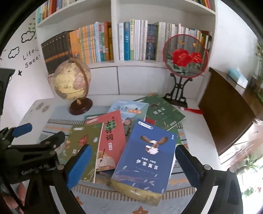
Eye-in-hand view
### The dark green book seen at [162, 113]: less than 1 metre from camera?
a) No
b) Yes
b

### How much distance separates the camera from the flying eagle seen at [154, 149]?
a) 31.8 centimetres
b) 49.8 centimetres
a

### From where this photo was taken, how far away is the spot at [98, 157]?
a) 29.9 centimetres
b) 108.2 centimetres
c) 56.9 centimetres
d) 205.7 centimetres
a

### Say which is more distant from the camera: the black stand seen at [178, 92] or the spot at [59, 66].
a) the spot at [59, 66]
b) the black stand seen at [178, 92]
b

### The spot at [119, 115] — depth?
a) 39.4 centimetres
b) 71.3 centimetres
a

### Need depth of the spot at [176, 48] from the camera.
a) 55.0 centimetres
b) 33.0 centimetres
b

